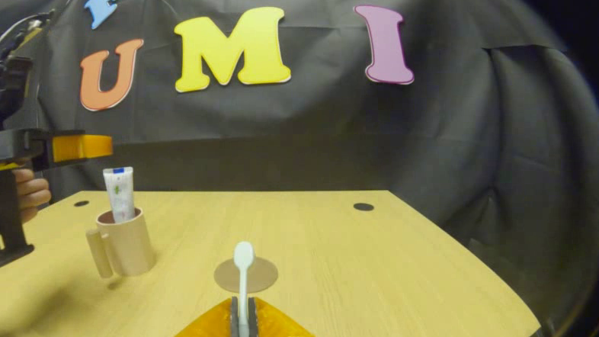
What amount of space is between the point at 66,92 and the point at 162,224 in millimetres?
802

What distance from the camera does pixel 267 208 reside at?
0.578 metres

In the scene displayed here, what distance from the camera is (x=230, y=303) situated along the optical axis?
11.7 centimetres

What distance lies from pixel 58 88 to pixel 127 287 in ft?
3.197

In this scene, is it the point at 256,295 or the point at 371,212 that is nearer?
the point at 256,295

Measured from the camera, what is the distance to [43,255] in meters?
0.247

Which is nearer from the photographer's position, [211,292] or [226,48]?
[211,292]

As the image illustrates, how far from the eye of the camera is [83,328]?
0.459 feet

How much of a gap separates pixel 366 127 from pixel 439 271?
0.459 m

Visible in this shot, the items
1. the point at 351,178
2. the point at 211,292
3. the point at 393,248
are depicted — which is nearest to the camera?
the point at 211,292

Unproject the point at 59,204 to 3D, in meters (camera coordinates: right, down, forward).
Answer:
(-0.807, 0.114, 0.516)

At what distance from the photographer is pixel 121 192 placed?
11.13 inches

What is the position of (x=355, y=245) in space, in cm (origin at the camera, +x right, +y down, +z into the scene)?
(10.6, 15.0, 41.1)

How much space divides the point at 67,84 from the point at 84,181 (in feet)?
1.601

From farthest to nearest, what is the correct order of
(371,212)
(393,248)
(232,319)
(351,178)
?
(351,178)
(371,212)
(393,248)
(232,319)

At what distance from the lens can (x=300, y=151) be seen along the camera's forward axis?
26.54 inches

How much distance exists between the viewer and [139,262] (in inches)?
11.01

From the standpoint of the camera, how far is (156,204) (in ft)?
1.881

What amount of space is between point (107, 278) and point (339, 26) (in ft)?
2.835

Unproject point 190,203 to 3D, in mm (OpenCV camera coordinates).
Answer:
(-289, 105, 594)

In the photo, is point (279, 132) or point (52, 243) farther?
point (279, 132)

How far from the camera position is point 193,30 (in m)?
0.618

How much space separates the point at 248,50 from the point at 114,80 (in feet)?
1.577
